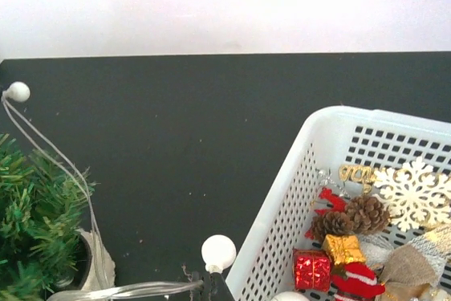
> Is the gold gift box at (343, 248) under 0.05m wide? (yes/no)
yes
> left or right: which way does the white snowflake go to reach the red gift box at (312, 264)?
left
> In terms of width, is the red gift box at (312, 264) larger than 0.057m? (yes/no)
no
